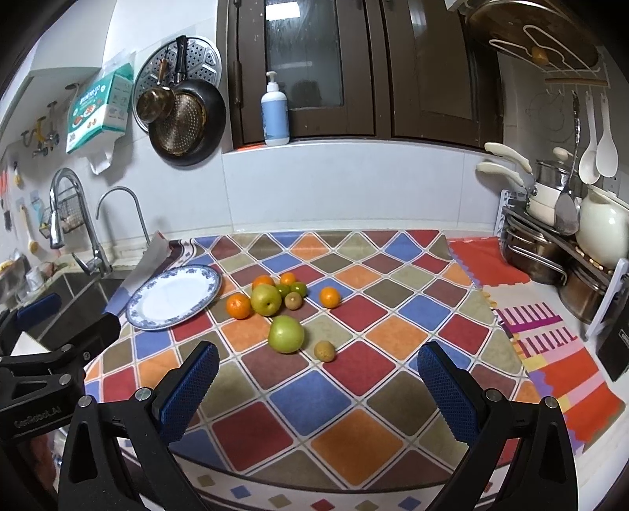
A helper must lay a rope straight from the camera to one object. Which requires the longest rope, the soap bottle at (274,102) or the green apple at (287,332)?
The soap bottle
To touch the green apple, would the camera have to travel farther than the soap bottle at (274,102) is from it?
No
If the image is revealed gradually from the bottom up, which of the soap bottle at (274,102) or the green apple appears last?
The soap bottle
